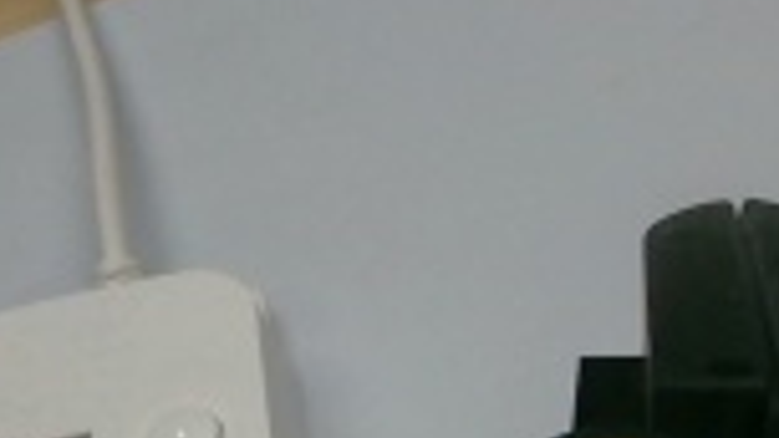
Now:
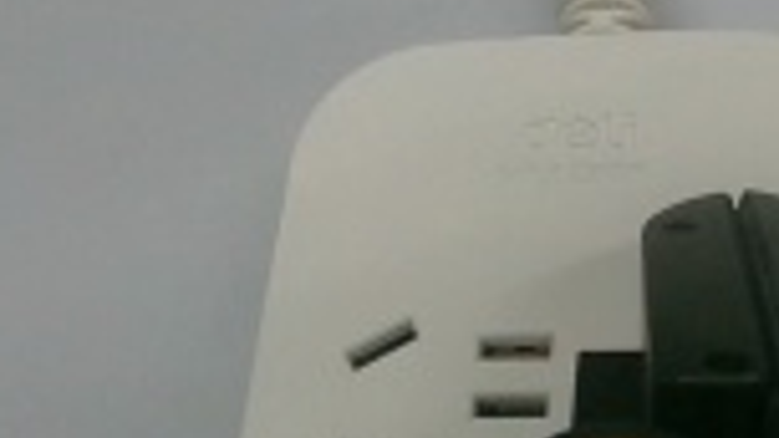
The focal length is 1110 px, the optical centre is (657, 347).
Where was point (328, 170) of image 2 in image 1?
out of view
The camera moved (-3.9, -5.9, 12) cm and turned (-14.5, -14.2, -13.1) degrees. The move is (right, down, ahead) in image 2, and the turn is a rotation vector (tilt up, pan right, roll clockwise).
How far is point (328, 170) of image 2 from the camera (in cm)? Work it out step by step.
Match in image 1: out of view, so can't triangulate
Depth ≈ 12.8 cm
